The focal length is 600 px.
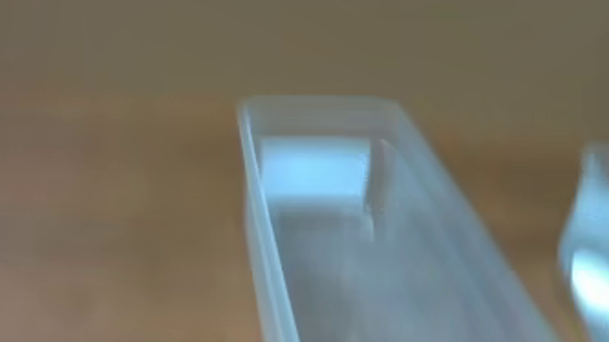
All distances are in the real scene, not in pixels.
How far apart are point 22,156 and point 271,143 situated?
22.5 centimetres

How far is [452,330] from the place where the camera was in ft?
1.356

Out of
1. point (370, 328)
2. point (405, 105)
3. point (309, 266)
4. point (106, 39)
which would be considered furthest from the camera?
point (405, 105)

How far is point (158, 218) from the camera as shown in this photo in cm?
49.0

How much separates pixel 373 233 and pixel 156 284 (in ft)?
0.578

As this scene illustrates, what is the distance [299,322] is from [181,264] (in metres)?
0.100

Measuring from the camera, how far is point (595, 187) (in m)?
0.467

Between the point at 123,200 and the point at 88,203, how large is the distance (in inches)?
1.00

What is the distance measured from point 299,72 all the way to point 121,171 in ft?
0.681

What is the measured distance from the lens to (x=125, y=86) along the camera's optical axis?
64.8 centimetres

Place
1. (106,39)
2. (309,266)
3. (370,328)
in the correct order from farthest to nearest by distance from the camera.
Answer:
(106,39) > (309,266) > (370,328)

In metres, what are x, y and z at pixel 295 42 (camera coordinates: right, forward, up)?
(-0.007, 0.620, 0.130)

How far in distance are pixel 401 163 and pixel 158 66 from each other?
0.962ft

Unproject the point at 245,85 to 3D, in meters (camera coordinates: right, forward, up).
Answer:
(-0.059, 0.647, 0.090)

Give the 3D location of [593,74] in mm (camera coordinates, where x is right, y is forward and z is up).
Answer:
(329, 638, 111)

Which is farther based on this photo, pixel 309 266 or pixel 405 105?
pixel 405 105

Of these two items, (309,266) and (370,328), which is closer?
(370,328)

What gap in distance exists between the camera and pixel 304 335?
0.399 m

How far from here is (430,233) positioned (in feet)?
1.402

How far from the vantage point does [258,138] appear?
0.458 metres

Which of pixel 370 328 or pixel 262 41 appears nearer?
pixel 370 328

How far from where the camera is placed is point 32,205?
1.601 ft

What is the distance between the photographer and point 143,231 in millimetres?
475
